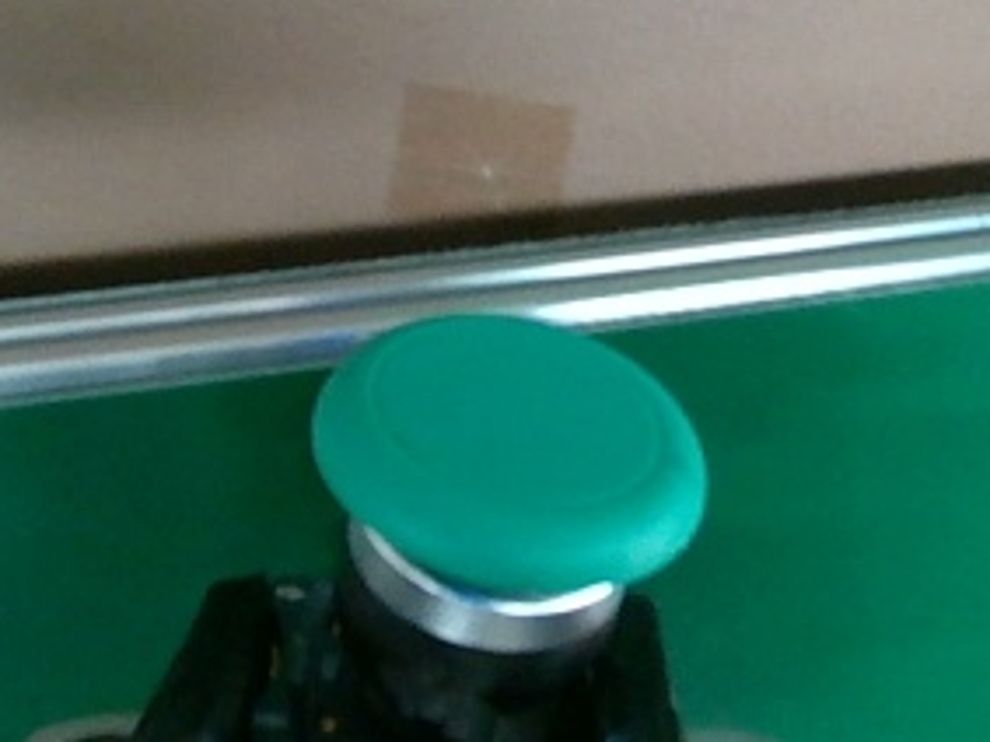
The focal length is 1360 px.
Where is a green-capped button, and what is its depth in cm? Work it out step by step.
Pixel: (501, 449)
Opposite edges: (320, 456), (701, 456)
Size in pixels = 701 − 320 = 381 px
Actual size ≈ 3.8 cm
Distance from the camera = focal length × actual size ÷ size in pixels = 1360 × 3.8 ÷ 381 = 13.6 cm
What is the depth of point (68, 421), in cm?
15.9
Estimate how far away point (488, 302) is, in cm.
17.1
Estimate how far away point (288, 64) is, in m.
0.222
